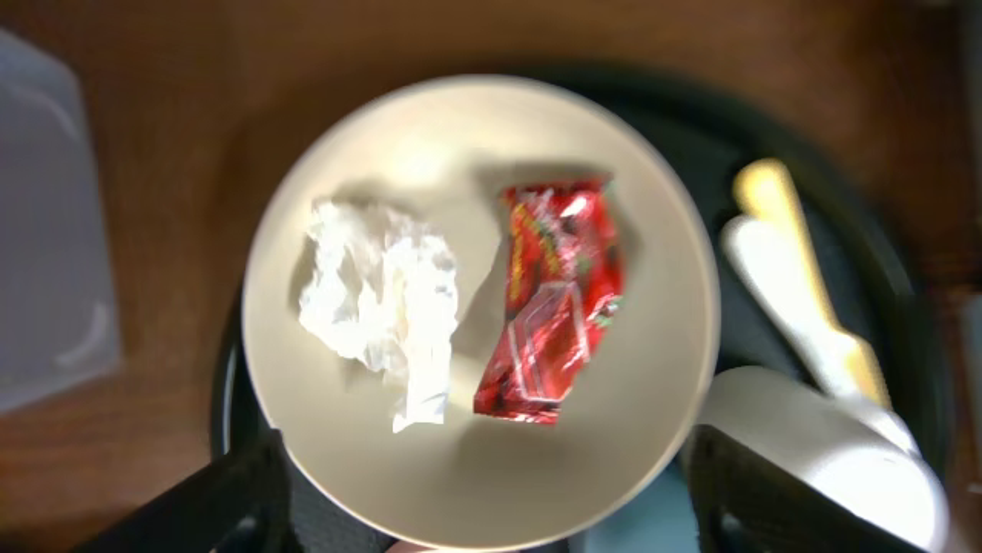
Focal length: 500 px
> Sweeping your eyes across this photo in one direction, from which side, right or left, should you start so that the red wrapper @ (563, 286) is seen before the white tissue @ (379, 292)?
right
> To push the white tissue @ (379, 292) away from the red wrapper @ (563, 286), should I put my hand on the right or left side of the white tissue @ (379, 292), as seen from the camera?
right
